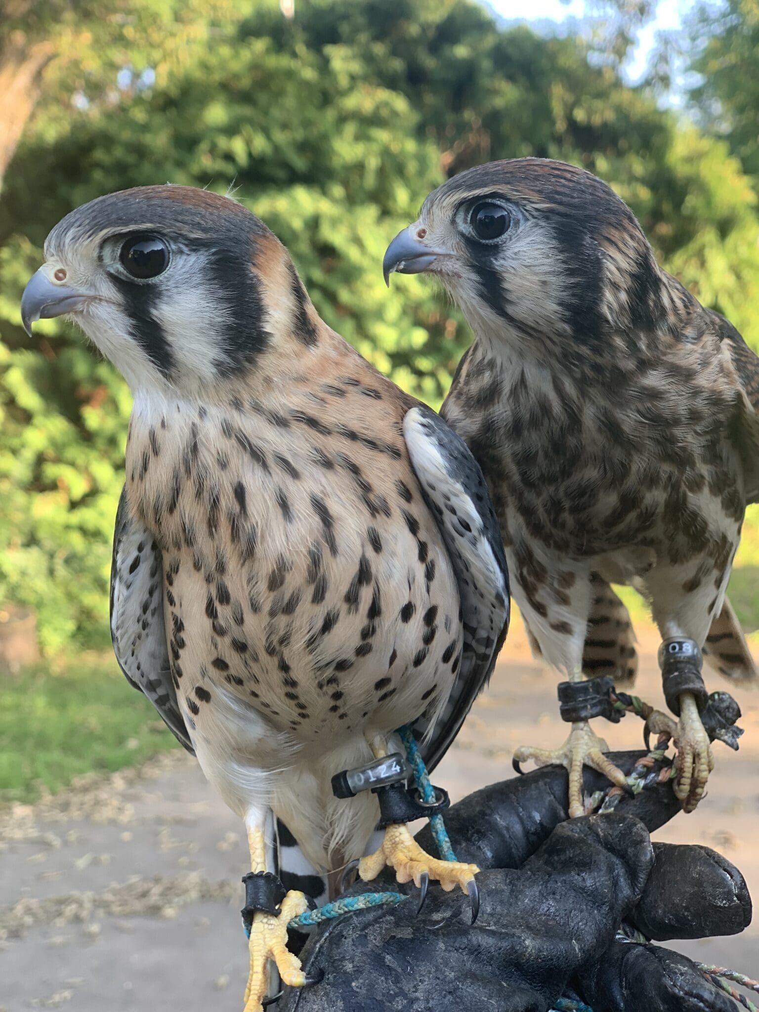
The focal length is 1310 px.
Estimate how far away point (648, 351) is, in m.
0.222
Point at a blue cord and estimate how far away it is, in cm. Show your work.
Position in the image: (426, 792)
Edge pixels: (405, 727), (449, 860)
Size in the image = sqrt((449 - 405)^2 + (860 - 727)^2) = 140 px
Real size ≈ 2.4 cm
Distance = focal length * real size / size in the image = 1310 * 2.4 / 140 = 22.5 cm
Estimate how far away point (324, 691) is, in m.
0.210
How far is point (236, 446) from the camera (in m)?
0.205
